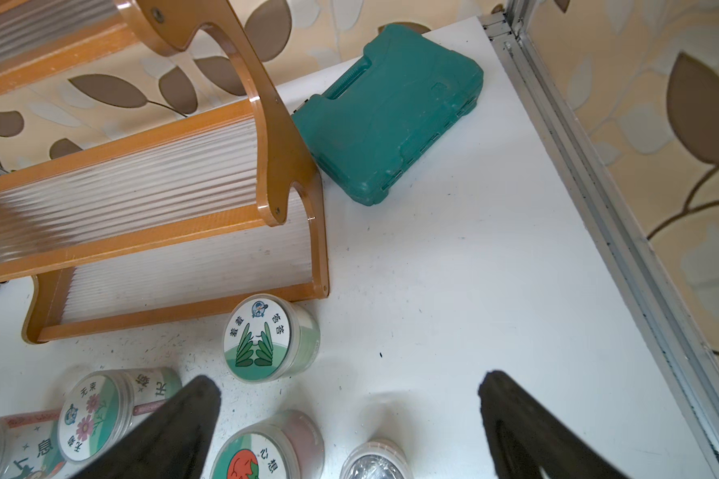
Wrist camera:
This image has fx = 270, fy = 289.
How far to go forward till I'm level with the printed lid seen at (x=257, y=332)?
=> 6.0 inches
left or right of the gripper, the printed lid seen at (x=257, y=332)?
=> Left
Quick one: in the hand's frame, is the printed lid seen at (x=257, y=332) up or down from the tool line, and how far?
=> Down by 4.9 inches
